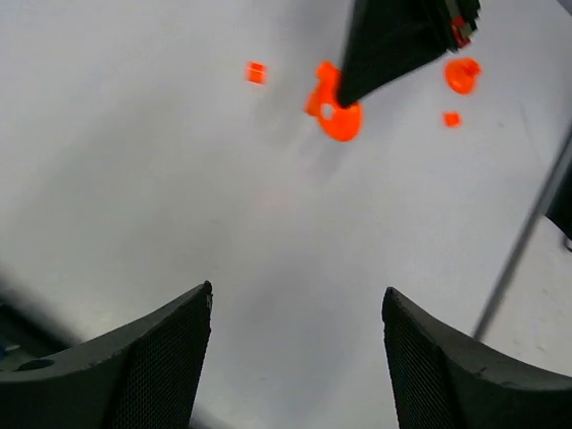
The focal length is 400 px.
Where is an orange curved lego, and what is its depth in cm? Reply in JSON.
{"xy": [340, 122], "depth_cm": 28.7}
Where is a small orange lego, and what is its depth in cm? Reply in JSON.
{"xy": [257, 71], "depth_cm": 39.2}
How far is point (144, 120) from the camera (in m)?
0.346
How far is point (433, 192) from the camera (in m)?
0.441
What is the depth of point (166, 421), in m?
0.106
